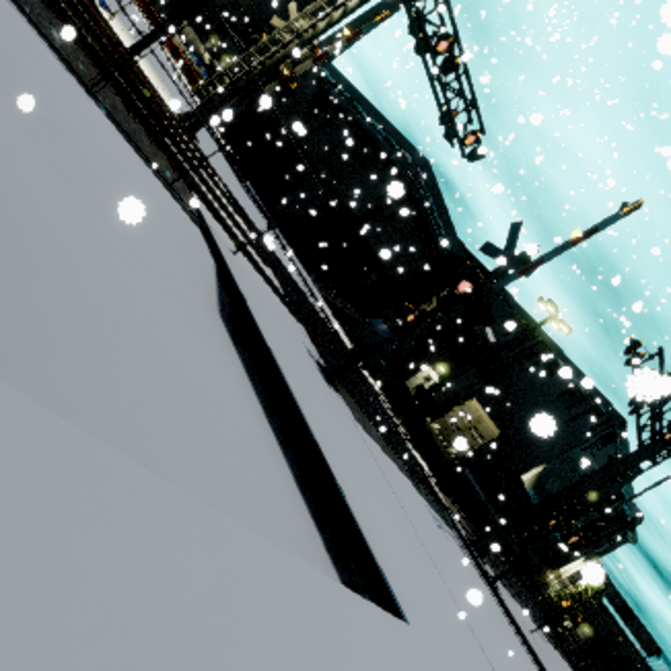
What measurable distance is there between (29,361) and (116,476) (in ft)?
4.12

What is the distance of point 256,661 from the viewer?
3.07 m

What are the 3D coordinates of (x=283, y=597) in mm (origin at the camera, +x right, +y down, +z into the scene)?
(-327, 1519, 3879)

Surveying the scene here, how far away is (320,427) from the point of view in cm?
924

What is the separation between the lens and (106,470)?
9.01ft

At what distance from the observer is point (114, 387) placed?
4588mm

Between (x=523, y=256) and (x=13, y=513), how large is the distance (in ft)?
43.9

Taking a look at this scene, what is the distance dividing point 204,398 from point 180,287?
7.32 ft

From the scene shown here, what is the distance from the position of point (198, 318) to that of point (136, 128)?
376cm

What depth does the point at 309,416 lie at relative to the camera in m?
8.96

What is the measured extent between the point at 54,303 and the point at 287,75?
62.2 feet

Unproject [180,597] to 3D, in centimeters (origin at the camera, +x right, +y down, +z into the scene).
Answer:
(-66, 110, 274)

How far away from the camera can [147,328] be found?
20.1ft

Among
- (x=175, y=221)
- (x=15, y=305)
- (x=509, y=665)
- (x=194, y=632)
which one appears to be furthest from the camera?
(x=509, y=665)

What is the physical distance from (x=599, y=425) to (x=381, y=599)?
197 ft

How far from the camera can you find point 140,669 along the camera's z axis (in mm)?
2208

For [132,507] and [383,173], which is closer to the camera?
[132,507]

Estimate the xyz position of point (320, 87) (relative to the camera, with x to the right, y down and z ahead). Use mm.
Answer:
(-1419, -19383, 50968)

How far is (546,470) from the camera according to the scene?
65577mm

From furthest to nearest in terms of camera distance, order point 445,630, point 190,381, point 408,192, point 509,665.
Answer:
point 408,192
point 509,665
point 445,630
point 190,381

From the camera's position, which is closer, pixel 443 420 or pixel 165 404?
pixel 165 404

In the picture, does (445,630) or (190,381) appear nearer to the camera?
(190,381)

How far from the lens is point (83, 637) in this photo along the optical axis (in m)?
1.99
